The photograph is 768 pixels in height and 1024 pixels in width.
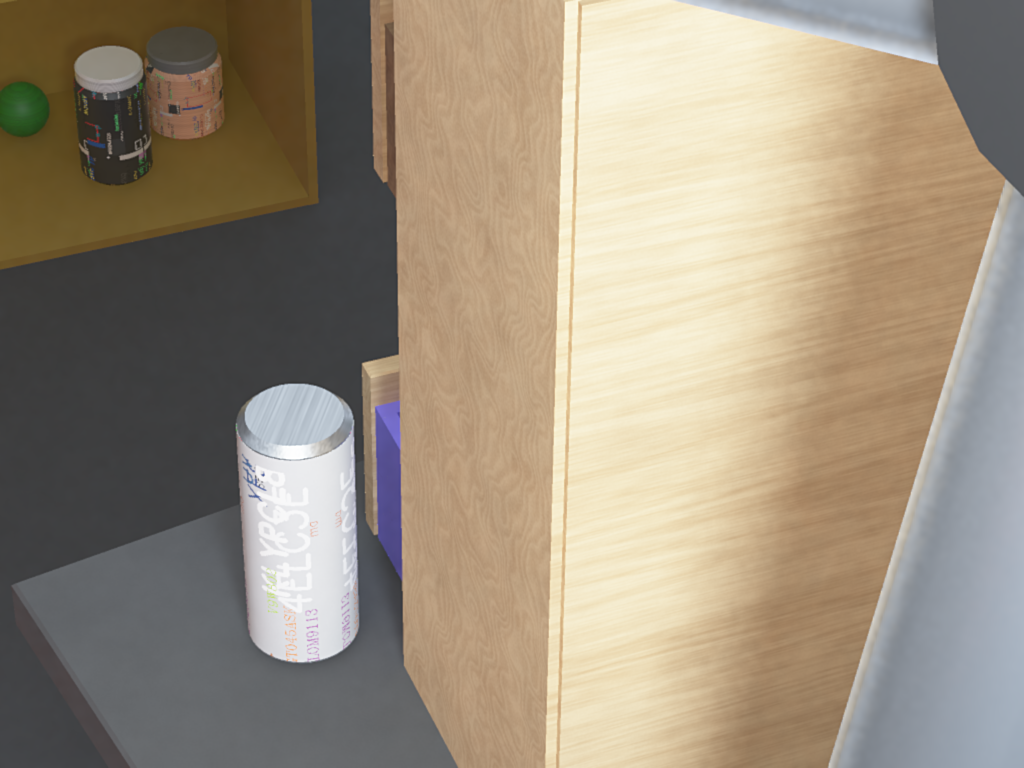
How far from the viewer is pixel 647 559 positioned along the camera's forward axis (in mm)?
1172

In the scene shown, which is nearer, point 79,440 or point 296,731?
point 296,731

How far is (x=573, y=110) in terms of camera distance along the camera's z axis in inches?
40.49

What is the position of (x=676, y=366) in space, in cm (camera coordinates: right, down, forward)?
(6.2, -0.7, 111.5)

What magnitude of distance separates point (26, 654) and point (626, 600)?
53.69 inches

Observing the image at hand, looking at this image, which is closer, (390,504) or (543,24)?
(543,24)

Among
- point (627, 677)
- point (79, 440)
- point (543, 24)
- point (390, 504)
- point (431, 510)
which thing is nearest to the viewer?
point (543, 24)

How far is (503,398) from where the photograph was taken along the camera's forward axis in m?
1.167

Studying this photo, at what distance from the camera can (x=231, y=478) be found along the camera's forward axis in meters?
2.641

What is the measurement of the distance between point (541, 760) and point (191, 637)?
25.8 cm

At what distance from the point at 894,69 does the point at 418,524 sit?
0.362 m

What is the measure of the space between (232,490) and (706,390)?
60.47 inches

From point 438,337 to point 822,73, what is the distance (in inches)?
9.56

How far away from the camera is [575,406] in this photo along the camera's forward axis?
110.8 cm

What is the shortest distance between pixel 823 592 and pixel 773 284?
171 mm

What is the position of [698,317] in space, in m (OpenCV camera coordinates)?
(0.069, -0.025, 1.105)

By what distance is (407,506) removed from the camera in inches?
52.77

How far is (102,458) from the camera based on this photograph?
266.0cm

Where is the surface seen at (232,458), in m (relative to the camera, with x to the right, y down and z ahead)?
(-0.250, 0.067, 2.662)

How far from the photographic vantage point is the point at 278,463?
4.366 feet

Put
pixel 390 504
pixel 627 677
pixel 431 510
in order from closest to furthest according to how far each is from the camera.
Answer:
pixel 627 677 → pixel 431 510 → pixel 390 504

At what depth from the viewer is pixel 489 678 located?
1.277 metres
